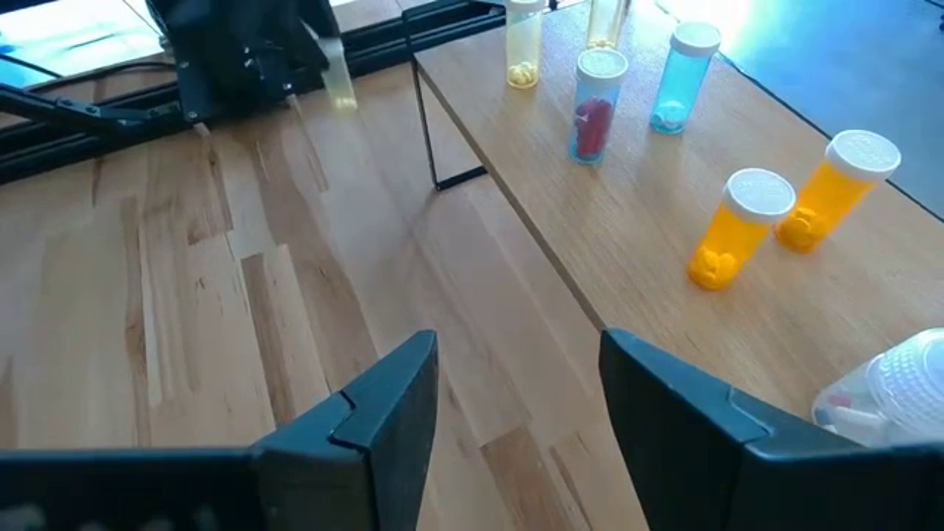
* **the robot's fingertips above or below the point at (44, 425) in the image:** above
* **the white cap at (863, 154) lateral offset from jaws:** 15.4 cm right
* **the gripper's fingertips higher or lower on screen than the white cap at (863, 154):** lower
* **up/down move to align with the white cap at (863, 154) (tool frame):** 3.0 cm up
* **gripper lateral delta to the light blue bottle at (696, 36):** 10.6 cm right
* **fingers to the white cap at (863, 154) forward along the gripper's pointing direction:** 11.2 cm
